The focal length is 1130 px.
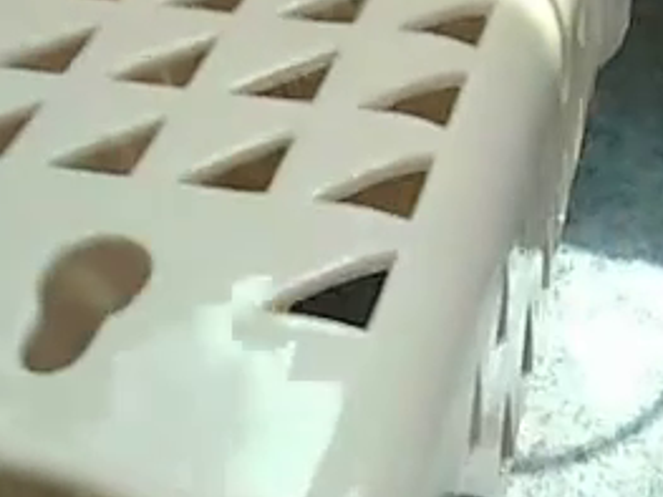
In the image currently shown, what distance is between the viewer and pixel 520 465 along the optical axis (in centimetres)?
21.5

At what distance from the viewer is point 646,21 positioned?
28.0 centimetres

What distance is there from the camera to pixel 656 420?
22.0cm

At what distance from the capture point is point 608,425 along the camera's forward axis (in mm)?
220
